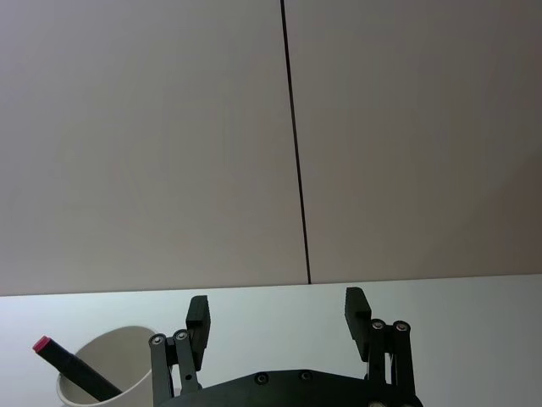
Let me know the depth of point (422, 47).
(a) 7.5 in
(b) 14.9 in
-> b
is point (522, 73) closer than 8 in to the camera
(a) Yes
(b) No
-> b
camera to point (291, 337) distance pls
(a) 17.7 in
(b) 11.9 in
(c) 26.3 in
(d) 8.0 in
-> a
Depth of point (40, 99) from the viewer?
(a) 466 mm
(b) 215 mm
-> a
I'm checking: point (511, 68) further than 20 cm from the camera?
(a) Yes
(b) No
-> a
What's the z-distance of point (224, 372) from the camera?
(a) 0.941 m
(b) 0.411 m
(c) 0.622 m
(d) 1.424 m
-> b
